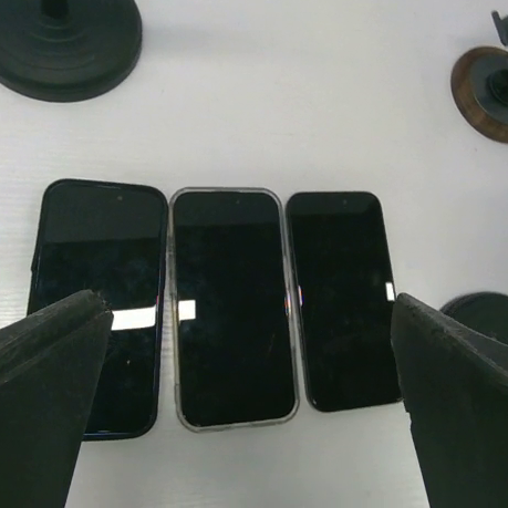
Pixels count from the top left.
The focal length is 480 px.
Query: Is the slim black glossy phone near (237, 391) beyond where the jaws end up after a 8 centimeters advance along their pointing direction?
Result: Nope.
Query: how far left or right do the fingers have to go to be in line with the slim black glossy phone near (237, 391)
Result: 1.1 centimeters left.
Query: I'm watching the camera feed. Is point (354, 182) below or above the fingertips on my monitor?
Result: Above.
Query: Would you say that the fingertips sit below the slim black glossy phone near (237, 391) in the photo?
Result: Nope.
